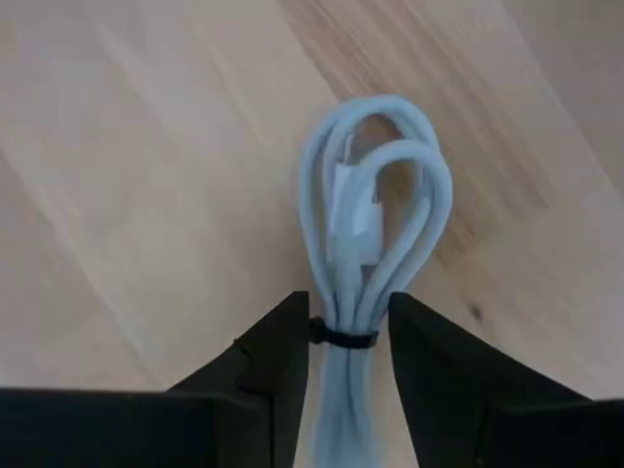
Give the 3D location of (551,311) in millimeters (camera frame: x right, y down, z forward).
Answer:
(68, 22, 118)

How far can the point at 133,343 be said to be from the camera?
13.4cm

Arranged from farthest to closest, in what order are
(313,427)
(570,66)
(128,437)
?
(313,427)
(570,66)
(128,437)

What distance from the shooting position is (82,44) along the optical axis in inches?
4.82

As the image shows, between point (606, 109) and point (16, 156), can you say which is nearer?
point (606, 109)

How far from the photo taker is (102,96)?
0.12 meters

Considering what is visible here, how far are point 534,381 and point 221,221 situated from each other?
0.299 ft

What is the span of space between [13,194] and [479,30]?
145 millimetres

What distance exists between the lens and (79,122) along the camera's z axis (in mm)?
126

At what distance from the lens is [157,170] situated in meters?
0.12

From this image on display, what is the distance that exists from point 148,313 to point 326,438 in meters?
0.07

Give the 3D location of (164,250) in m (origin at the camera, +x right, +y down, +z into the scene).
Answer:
(-0.045, 0.005, 0.129)

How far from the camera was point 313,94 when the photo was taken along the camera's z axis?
0.383ft

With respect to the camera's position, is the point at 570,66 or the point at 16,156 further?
the point at 16,156

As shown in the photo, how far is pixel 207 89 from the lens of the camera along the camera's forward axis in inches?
4.70

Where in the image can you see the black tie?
[345,339]

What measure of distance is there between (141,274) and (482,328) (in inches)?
4.08

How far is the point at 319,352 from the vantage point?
0.12m
